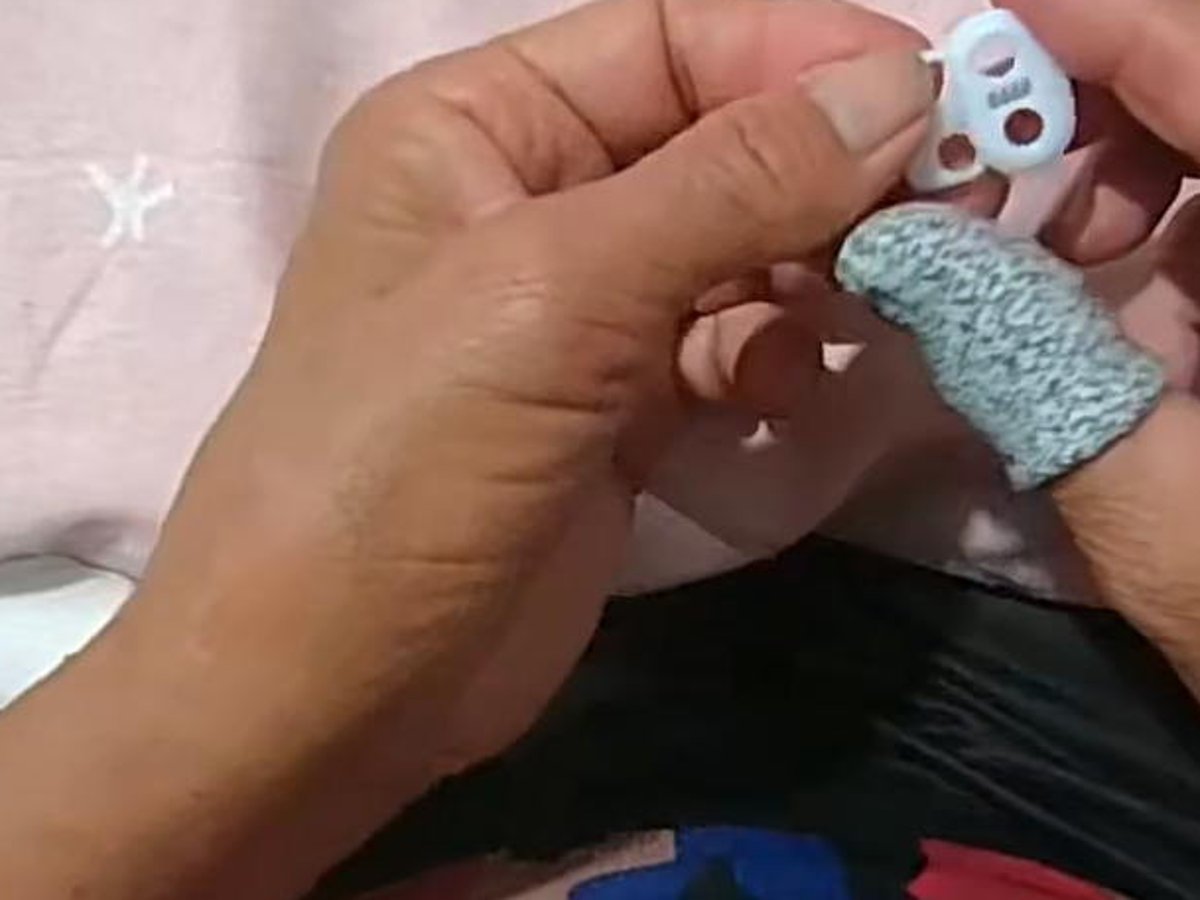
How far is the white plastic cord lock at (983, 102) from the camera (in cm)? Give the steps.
Edges: (995, 8), (995, 178)
True span ≈ 2.3 cm
Span in pixels = 178 − 8 = 170 px
Focal length ≈ 1310 px
Depth = focal length × true span / span in pixels = 1310 × 2.3 / 170 = 17.7 cm
